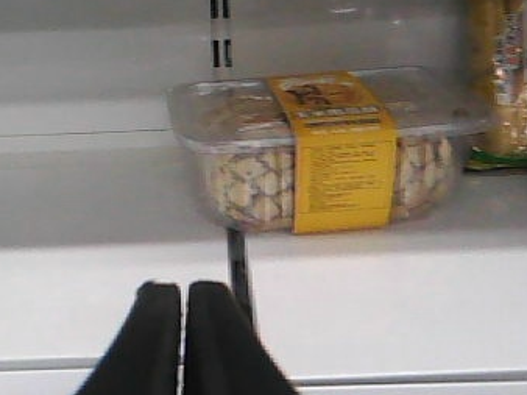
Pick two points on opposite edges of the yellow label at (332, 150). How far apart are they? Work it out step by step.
Real size ≈ 7.1 cm
Edge pixels: (296, 157), (394, 139)
Size in pixels = √((394 - 296)² + (157 - 139)²) = 100 px
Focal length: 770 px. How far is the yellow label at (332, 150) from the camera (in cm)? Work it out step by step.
Depth = focal length × real size / size in pixels = 770 × 7.1 / 100 = 54.7 cm
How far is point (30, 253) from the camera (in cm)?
59.9
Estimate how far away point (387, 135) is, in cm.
55.2
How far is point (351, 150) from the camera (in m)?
0.553
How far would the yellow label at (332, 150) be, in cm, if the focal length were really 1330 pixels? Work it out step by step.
Depth = focal length × real size / size in pixels = 1330 × 7.1 / 100 = 94.4 cm
